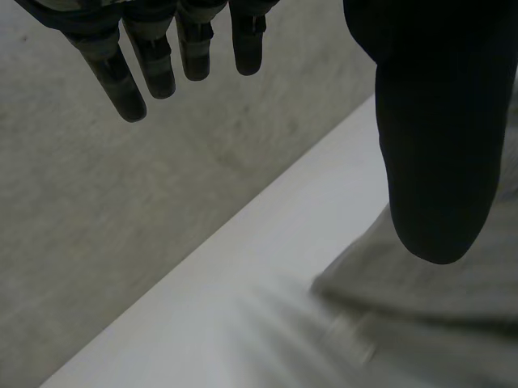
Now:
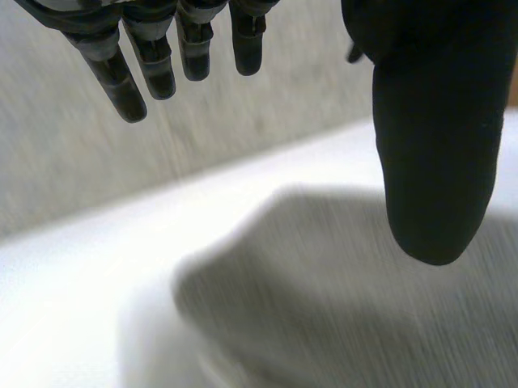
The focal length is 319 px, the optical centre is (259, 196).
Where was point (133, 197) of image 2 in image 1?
[211, 235]
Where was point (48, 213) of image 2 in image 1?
[147, 277]
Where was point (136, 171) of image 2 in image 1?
[204, 212]
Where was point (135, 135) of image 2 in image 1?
[192, 180]
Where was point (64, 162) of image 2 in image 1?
[143, 227]
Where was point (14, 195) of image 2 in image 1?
[115, 271]
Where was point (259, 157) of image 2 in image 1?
[305, 155]
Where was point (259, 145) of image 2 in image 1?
[300, 145]
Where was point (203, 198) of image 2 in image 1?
[276, 211]
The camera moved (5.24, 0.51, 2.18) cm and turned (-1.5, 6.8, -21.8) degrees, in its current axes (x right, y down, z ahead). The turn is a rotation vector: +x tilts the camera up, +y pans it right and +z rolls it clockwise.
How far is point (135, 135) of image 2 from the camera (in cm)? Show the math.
Match in image 1: (192, 180)
Lens distortion: small
Without the rotation = (192, 180) rotated by (1.5, -6.8, 21.8) degrees = (165, 139)
Disparity in x = 165 − 135 = 30 px
Pixels from centre = 165 − 259 = -94 px
Depth = (focal length × move right − pixels from centre × move ahead) / disparity = (319 × 5.24 − (-94) × 2.18) / 30 = (1671.56 − (-204.92)) / 30 = 1876.48 / 30 = 62.5 cm
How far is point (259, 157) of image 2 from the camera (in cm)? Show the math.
Match in image 1: (305, 155)
Lens distortion: small
Without the rotation = (305, 155) rotated by (1.5, -6.8, 21.8) degrees = (281, 160)
Disparity in x = 281 − 259 = 22 px
Pixels from centre = 281 − 259 = 22 px
Depth = (focal length × move right − pixels from centre × move ahead) / disparity = (319 × 5.24 − 22 × 2.18) / 22 = (1671.56 − 47.96) / 22 = 1623.6 / 22 = 73.8 cm
